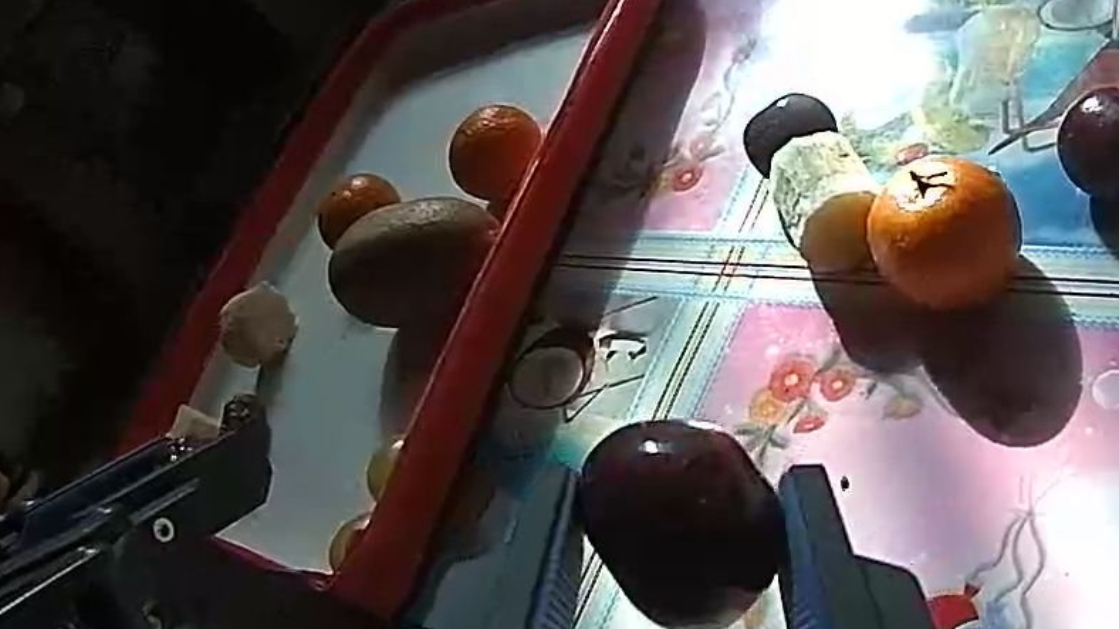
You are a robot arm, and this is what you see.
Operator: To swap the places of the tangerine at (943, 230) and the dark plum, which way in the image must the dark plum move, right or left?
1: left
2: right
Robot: 2: right
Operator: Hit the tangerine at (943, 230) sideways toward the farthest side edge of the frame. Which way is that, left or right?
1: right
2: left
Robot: 2: left
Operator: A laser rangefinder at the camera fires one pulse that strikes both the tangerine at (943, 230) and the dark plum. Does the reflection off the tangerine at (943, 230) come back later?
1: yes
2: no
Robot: 1: yes
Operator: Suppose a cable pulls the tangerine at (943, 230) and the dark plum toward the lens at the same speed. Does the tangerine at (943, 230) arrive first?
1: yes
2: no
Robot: 2: no
